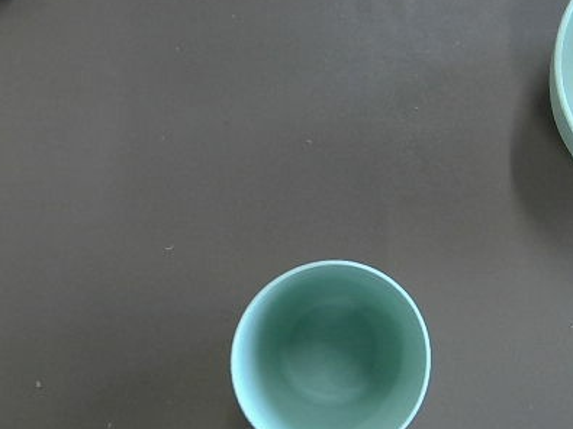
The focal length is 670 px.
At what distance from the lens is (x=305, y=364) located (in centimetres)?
33.4

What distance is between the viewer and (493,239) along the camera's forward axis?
13.37 inches

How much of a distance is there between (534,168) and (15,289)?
0.906ft

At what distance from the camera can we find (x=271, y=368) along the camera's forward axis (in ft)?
1.053

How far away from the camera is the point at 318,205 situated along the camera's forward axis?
1.146 feet

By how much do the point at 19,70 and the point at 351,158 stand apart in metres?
0.185

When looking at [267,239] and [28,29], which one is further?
[28,29]

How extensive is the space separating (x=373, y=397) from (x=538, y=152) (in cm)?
15.3

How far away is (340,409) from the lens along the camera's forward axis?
0.320m

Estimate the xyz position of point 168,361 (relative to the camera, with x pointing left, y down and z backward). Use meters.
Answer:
(0.059, 0.075, -0.342)

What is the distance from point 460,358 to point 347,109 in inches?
5.59

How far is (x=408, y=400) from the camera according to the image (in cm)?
26.1

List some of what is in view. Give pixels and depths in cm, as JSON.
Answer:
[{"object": "green cup", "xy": [330, 360], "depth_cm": 33.4}]

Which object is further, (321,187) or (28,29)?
(28,29)

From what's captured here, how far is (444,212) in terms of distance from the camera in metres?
0.344

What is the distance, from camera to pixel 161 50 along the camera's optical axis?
1.210ft

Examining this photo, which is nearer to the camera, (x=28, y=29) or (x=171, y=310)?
(x=171, y=310)

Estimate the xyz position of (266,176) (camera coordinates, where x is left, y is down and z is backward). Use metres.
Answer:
(0.010, -0.020, -0.354)
